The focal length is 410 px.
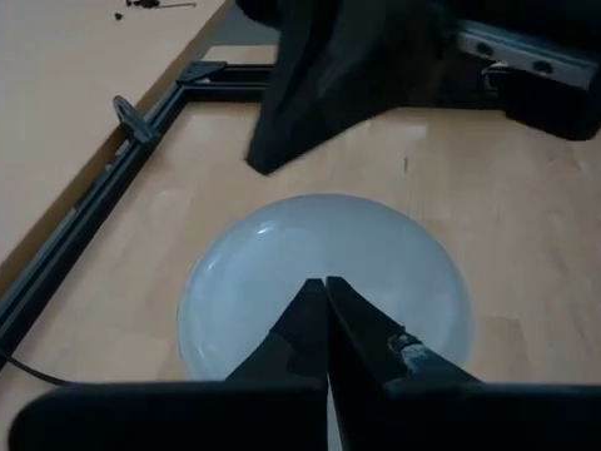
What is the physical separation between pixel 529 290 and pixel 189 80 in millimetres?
410

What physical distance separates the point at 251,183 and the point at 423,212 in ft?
0.495

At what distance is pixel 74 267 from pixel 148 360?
0.364 feet

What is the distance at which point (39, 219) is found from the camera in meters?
0.346

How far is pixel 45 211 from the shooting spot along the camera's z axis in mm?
352

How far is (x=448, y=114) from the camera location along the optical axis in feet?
1.340

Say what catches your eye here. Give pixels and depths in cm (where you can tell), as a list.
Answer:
- black frame rail [61, 264]: 31.9 cm
- dome [323, 238]

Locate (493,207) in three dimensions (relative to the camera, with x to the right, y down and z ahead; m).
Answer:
(0.156, -0.015, 0.330)

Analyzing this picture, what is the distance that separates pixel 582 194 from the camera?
13.08 inches

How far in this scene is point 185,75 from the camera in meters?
0.485

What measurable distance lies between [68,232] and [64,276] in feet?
0.134

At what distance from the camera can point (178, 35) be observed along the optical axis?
550 millimetres

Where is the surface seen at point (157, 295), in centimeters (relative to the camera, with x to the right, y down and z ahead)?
(-10.7, 5.2, 29.8)

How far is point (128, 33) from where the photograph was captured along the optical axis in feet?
1.858

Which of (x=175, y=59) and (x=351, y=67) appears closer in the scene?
(x=351, y=67)

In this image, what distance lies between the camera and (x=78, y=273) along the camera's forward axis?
31.4cm

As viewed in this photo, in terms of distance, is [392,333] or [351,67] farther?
[351,67]
